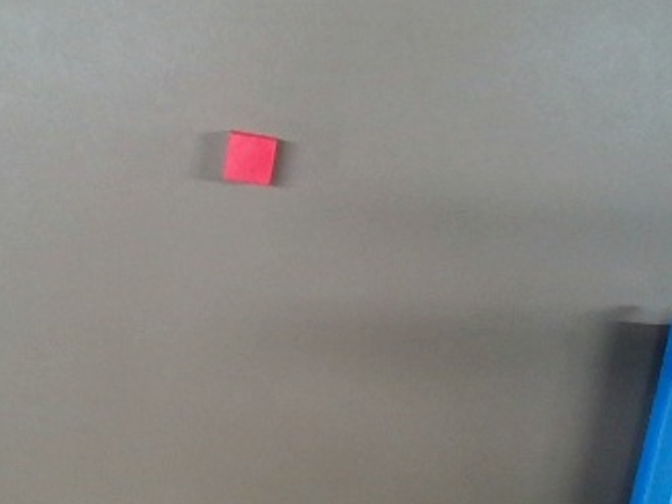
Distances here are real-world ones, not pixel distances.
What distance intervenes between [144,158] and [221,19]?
119 mm

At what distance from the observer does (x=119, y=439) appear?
0.63 meters

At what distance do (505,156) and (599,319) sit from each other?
152 millimetres

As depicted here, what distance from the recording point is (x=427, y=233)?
63.0cm

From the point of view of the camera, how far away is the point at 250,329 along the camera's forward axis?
62.9 cm

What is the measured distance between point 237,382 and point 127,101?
9.41 inches

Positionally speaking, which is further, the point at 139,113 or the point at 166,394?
the point at 166,394

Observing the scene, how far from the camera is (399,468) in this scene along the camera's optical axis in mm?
661

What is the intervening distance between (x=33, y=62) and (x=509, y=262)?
397 millimetres

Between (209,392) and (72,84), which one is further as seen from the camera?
(209,392)

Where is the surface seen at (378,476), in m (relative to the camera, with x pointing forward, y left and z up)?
(0.661, -0.034, -0.186)

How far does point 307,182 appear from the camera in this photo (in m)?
0.61

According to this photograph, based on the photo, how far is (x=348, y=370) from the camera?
642mm

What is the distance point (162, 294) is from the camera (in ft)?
2.02

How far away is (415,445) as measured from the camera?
2.162ft

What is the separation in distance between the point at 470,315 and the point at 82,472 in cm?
34.3

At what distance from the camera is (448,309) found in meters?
0.64

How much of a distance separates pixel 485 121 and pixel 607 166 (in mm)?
101

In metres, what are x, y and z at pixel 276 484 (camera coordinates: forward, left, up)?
(0.654, 0.050, -0.194)

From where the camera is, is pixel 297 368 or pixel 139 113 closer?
pixel 139 113

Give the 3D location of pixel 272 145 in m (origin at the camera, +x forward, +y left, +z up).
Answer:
(0.578, 0.047, 0.077)
